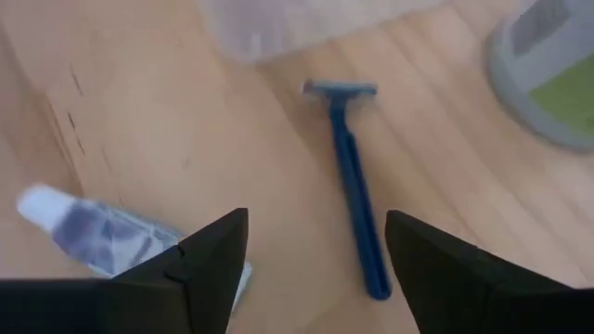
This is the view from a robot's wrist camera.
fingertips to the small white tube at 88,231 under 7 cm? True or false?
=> false
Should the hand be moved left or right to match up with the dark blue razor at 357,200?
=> From what I can see, right.
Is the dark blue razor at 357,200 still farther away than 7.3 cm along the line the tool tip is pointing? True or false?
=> false
